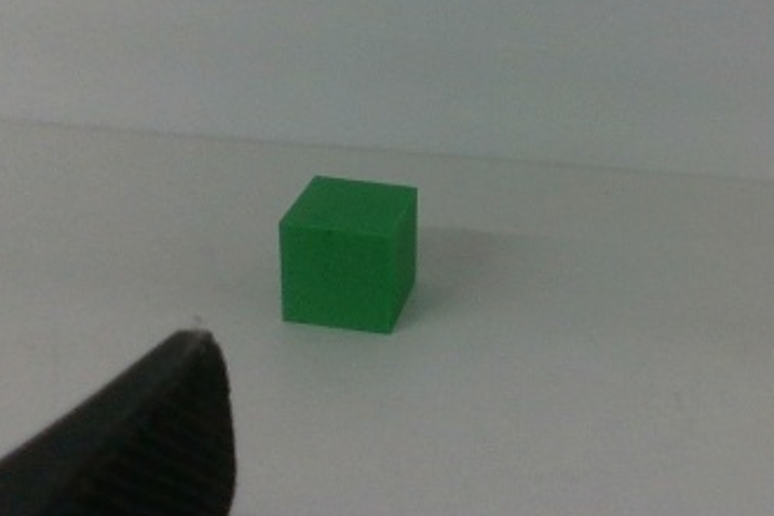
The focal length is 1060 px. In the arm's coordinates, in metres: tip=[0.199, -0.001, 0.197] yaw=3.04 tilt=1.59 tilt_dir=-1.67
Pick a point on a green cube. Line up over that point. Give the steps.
Green cube: at (348, 252)
Spot straight below the gripper: below the picture
Gap right in the picture ≈ -0.067 m
Gap up in the picture ≈ 0.323 m
Picture right, in the arm's axes = (cos(yaw), sin(yaw)) = (cos(3.04), sin(3.04)) = (-0.995, 0.101)
Picture up, in the arm's axes = (-sin(yaw), cos(yaw)) = (-0.101, -0.995)
Move = gap right × picture right + gap up × picture up = -0.067 × (-0.995, 0.101) + 0.323 × (-0.101, -0.995) = (0.034, -0.328) m
New position = tip + move = (0.199, -0.001) + (0.034, -0.328) = (0.233, -0.329) m
Length of the move = √(0.034² + (-0.328)²) = 0.330 m
Lined up before the move (within 0.02 m)? 0.330 ≥ 0.02, so no
